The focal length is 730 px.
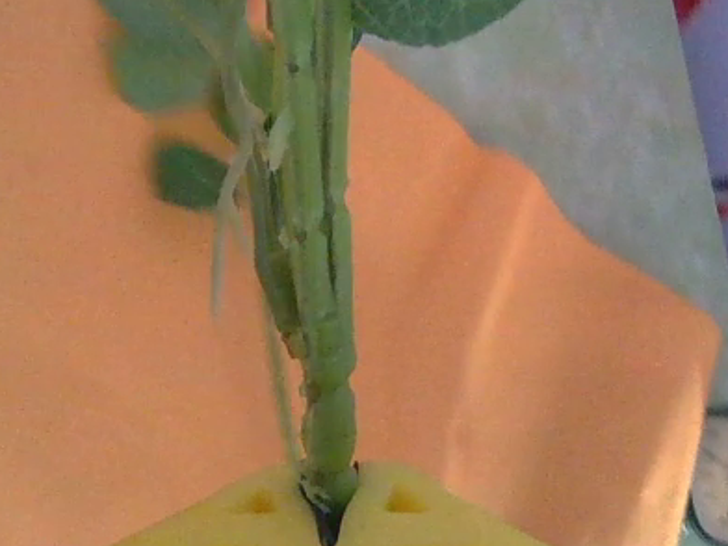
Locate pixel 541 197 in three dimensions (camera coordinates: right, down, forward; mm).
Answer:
(95, -41, 397)

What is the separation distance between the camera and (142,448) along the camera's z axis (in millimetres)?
278

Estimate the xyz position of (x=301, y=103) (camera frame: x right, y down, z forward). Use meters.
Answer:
(-0.007, -0.018, 0.076)

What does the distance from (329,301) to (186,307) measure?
0.729 ft

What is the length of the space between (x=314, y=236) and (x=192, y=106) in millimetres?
238

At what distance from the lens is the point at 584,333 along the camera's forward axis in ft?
1.33

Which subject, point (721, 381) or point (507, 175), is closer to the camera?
point (507, 175)

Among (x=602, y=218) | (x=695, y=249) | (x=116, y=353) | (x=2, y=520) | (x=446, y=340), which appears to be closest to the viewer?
(x=2, y=520)

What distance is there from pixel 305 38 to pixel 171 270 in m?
0.23

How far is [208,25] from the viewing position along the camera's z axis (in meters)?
0.30

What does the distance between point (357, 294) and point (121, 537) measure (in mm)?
147

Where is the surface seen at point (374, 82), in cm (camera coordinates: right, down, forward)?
(0.5, -9.8, 37.2)

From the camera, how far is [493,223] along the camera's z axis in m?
0.38

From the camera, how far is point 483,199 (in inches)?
15.20

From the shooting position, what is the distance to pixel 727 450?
1.548 ft

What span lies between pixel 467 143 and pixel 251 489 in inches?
13.01

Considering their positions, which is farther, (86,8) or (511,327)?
(511,327)

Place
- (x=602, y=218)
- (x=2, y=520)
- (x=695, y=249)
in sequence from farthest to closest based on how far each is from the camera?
(x=695, y=249), (x=602, y=218), (x=2, y=520)

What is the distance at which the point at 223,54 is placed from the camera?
30.4 centimetres

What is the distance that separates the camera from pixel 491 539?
0.242ft

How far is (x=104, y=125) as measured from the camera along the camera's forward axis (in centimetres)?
28.0

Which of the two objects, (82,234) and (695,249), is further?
(695,249)

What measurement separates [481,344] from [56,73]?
9.18 inches
